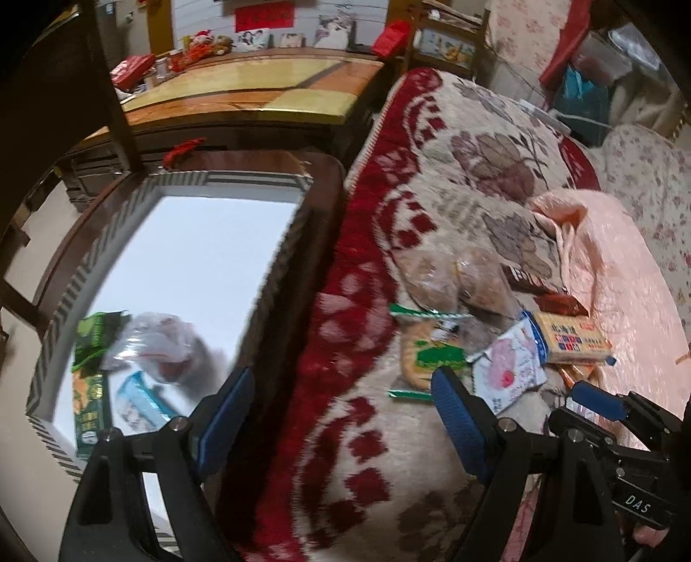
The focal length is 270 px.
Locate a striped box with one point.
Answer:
[65,298]

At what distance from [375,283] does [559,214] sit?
0.351 meters

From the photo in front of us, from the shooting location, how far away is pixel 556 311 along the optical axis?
0.221 metres

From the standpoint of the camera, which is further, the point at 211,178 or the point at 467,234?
the point at 467,234

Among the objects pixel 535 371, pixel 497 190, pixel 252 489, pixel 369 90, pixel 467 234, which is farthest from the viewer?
pixel 369 90

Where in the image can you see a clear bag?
[164,346]

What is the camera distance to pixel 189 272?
0.717 ft

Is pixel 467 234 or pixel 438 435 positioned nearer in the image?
pixel 438 435

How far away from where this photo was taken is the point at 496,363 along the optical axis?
174mm

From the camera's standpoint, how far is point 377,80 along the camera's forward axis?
677mm

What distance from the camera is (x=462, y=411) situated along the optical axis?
0.080 meters

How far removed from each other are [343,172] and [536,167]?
354 mm

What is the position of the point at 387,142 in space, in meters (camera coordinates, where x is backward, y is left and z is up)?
(-0.379, -0.075, 0.256)

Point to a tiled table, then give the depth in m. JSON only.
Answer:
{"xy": [259, 87], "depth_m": 0.484}

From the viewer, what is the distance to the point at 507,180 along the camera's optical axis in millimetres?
360

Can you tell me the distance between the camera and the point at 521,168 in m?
0.344

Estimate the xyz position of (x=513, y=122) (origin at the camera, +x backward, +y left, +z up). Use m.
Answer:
(-0.355, -0.337, 0.346)

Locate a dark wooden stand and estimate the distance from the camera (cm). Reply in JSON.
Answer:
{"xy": [324, 173], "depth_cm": 30.5}

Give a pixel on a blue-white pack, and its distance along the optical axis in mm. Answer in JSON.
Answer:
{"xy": [138, 402], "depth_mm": 132}

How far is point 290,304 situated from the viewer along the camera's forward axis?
0.209m

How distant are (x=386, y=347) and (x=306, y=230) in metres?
0.133

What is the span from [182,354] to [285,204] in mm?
187
